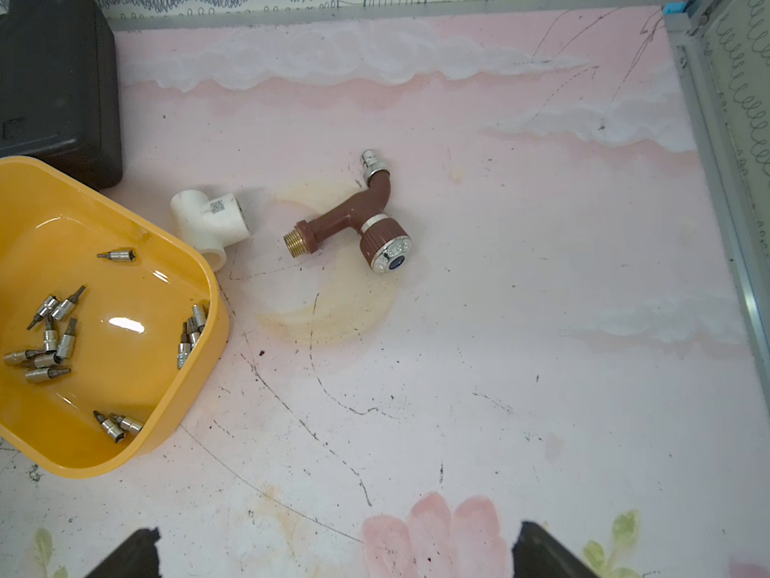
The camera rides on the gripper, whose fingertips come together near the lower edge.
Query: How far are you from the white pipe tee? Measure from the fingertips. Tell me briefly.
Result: 10.7 inches.
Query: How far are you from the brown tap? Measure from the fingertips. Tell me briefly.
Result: 10.4 inches.
